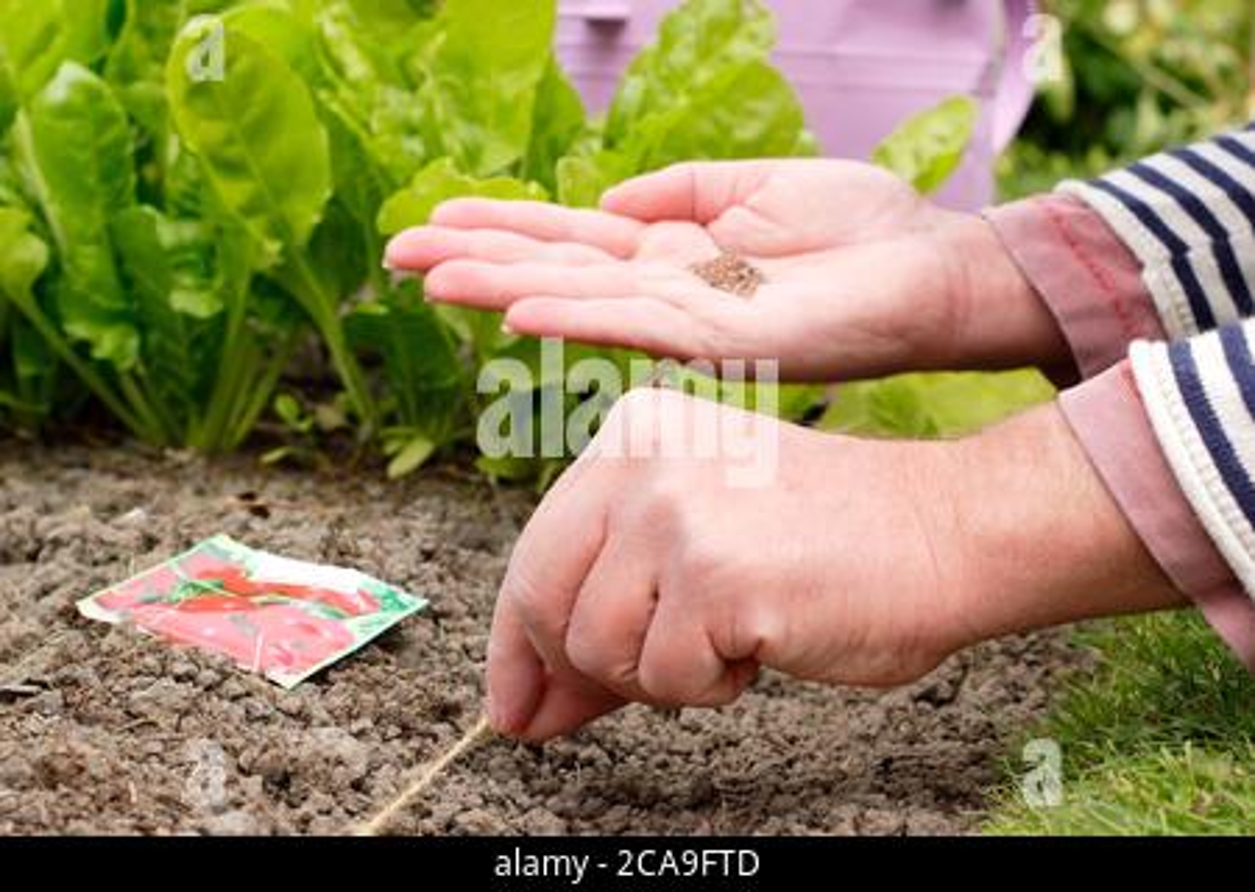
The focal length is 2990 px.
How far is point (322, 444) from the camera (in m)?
1.283
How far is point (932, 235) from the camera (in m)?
1.173
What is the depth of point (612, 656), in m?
0.924
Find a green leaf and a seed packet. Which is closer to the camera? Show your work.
Green leaf: at (85, 202), depth ≈ 120.7 cm
Seed packet: at (255, 609), depth ≈ 103.3 cm
Comparison: 103.3 < 120.7
Closer: seed packet
